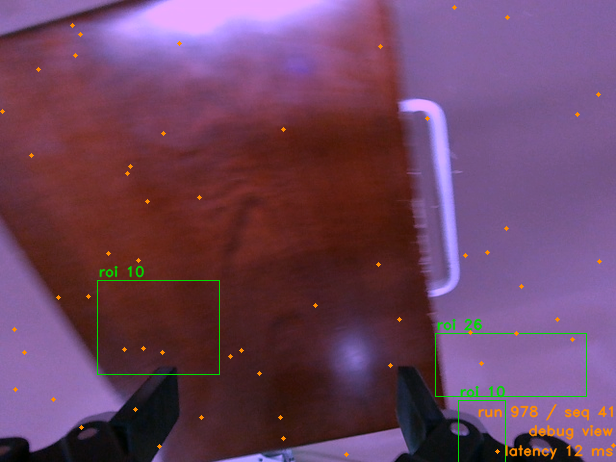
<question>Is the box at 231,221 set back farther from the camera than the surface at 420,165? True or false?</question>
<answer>false</answer>
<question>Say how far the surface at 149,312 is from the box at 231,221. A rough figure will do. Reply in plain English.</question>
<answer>That's roughly 94 millimetres.</answer>
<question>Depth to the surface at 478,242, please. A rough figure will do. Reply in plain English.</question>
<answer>About 481 millimetres from the camera.</answer>
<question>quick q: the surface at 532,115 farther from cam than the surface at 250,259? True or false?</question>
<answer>true</answer>
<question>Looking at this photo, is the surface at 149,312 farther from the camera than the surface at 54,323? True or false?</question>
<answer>false</answer>
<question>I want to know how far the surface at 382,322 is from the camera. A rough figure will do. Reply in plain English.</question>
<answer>The camera is 273 millimetres from the surface at 382,322.</answer>
